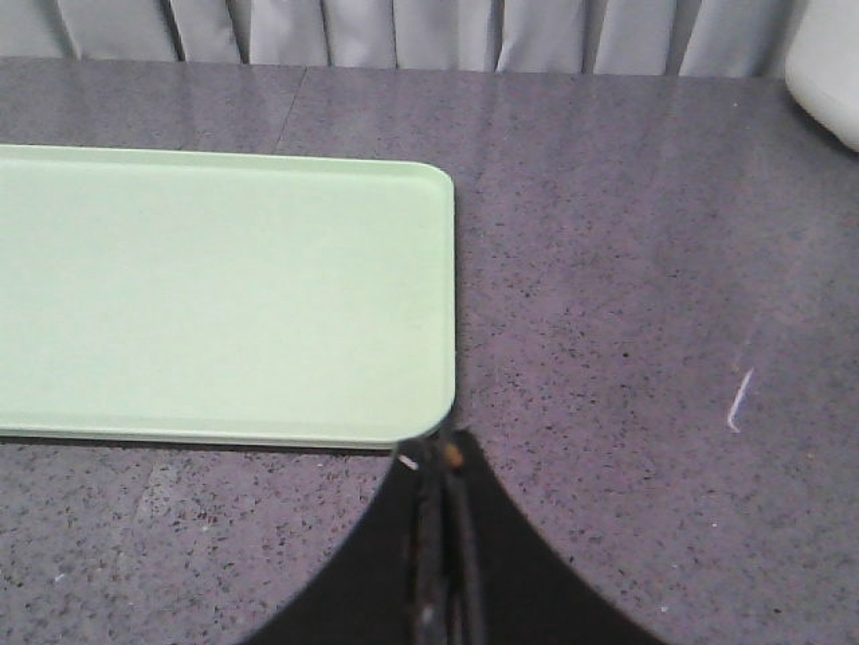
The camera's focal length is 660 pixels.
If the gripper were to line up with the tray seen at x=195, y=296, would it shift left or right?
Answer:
Confirmed: left.
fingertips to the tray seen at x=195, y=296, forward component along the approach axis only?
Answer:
About 26.4 centimeters, forward only.
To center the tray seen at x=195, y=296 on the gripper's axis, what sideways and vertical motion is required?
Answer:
You'd move 13.8 centimeters to the left and 5.8 centimeters down.
